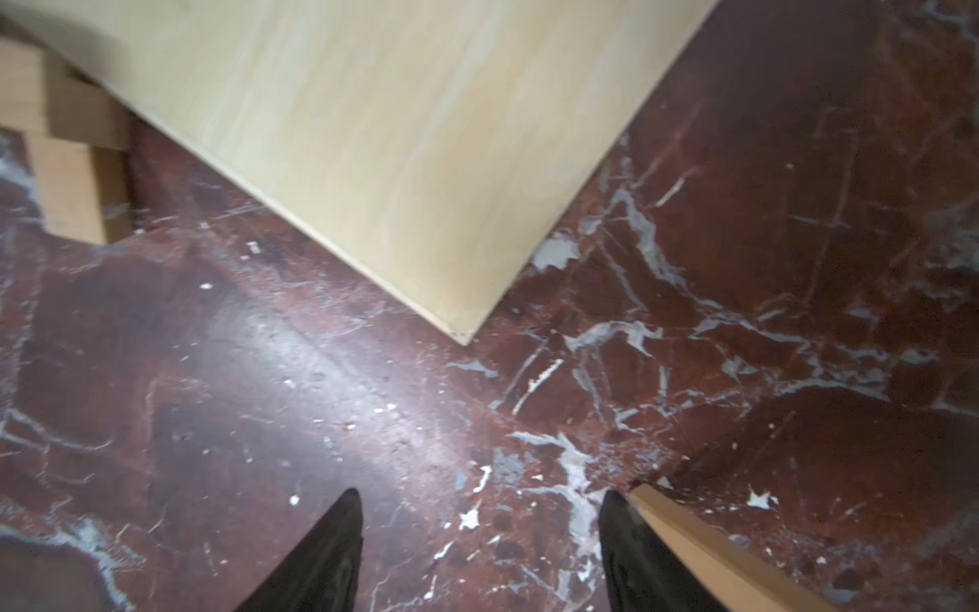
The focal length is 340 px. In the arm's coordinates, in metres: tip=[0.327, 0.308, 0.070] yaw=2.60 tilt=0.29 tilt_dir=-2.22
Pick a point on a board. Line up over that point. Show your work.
Board: pixel (419, 126)
Spot straight below the gripper: (476, 404)
Gap right in the image: about -0.021 m
Gap up in the image: about 0.104 m
Image right, in the arm's axes = (cos(yaw), sin(yaw)) = (cos(2.60), sin(2.60)) = (-0.857, 0.516)
Image up, in the arm's axes = (-sin(yaw), cos(yaw)) = (-0.516, -0.857)
Move = gap right * image right + gap up * image up = -0.021 * (-0.857, 0.516) + 0.104 * (-0.516, -0.857) = (-0.036, -0.100) m
New position = tip + move = (0.327, 0.308) + (-0.036, -0.100) = (0.291, 0.208) m
Distance to move = sqrt((-0.036)^2 + (-0.100)^2) = 0.106 m
Lined up to begin with (within 0.02 m)? 0.106 >= 0.02, so no
